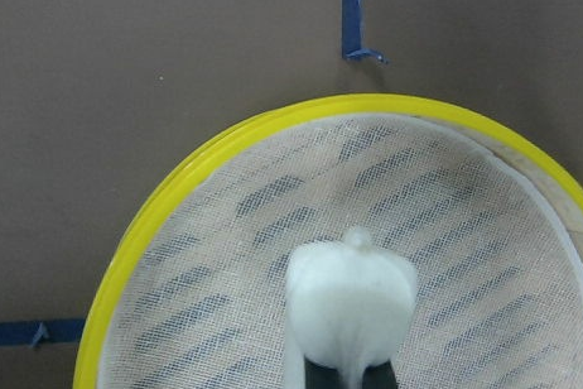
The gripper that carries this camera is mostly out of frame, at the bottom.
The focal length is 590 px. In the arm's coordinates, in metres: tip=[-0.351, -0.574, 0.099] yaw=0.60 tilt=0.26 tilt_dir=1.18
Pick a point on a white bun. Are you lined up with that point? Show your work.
White bun: pixel (347, 297)
Where the gripper would land: (286, 315)
Offset right in the picture: about 0.001 m
Offset up in the picture: about 0.023 m
Picture right, in the arm's axes = (cos(yaw), sin(yaw)) = (cos(0.60), sin(0.60)) = (0.825, 0.565)
Picture up, in the arm's axes = (-sin(yaw), cos(yaw)) = (-0.565, 0.825)
Move = offset right * picture right + offset up * picture up = 0.001 * (0.825, 0.565) + 0.023 * (-0.565, 0.825) = (-0.012, 0.020) m
Target = tip + move = (-0.351, -0.574) + (-0.012, 0.020) = (-0.363, -0.554) m
Distance to move = sqrt((-0.012)^2 + 0.020^2) = 0.023 m
Lined up (within 0.02 m)? 0.023 >= 0.02, so no
